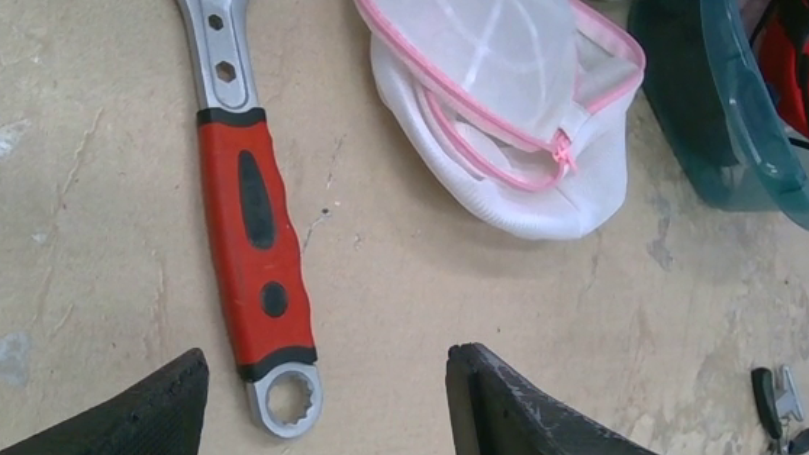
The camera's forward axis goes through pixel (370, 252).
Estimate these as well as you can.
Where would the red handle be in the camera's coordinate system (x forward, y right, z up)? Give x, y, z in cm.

(24.6, -4.5, 0.2)

